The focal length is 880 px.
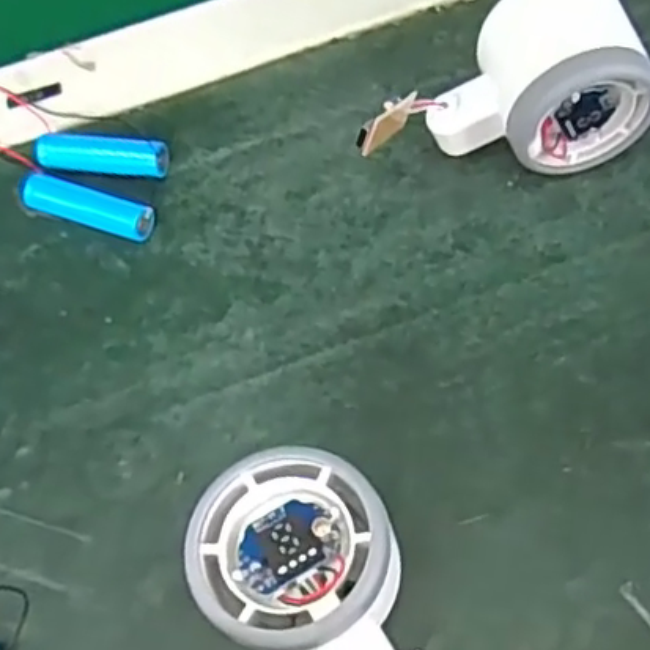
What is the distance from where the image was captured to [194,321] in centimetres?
35.1

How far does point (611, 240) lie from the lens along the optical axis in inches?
13.34

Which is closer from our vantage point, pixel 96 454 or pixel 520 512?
pixel 520 512

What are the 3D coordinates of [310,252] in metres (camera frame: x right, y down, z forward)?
(-0.005, -0.028, 0.357)

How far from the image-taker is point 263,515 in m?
0.27

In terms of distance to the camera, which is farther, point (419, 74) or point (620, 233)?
point (419, 74)

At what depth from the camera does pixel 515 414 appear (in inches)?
12.42

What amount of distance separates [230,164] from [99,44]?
0.292 feet

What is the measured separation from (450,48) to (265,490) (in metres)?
0.22

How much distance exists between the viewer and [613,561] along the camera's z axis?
0.29 metres

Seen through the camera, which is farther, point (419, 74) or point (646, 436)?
point (419, 74)

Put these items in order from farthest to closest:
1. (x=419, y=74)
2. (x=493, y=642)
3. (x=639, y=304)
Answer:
1. (x=419, y=74)
2. (x=639, y=304)
3. (x=493, y=642)

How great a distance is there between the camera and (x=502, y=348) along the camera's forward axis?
32.6cm

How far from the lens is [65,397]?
1.131ft

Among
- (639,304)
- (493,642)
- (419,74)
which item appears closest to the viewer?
(493,642)

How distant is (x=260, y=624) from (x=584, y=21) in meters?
0.24

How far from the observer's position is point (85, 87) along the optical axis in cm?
40.6

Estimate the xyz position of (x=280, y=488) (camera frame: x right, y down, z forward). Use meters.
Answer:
(-0.013, 0.050, 0.269)

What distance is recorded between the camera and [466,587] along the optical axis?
0.29 meters

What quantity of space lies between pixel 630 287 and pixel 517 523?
0.10 m

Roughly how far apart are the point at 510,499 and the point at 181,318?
14.4 cm

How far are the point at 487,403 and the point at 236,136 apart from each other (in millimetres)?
158

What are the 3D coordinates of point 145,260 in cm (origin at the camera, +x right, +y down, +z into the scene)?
(-7.0, -2.5, 36.5)
